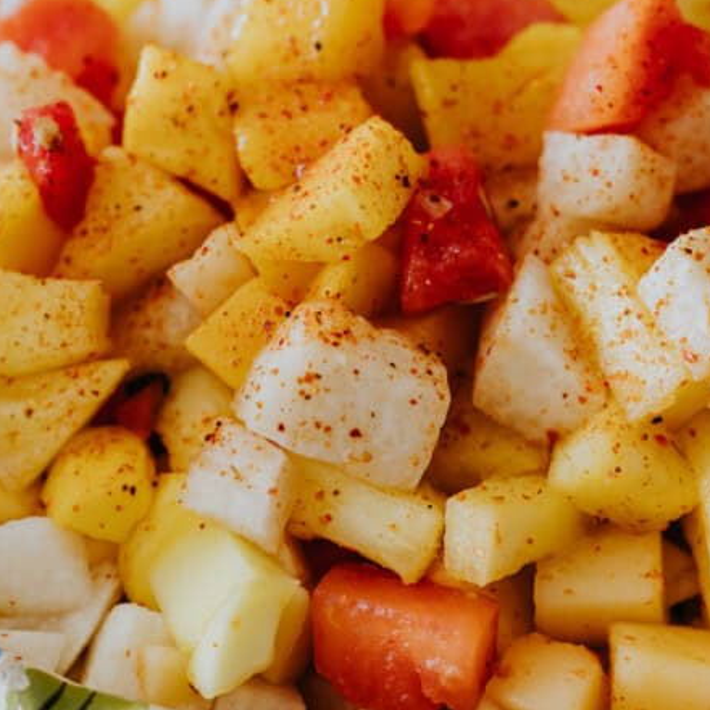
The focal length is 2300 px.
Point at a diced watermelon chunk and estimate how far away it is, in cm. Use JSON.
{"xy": [402, 643], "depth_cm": 30.2}
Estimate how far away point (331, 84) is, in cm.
33.8
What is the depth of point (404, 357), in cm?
31.0
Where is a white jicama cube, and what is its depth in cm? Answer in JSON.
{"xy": [347, 396], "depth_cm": 30.5}
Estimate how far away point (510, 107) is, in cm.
34.2
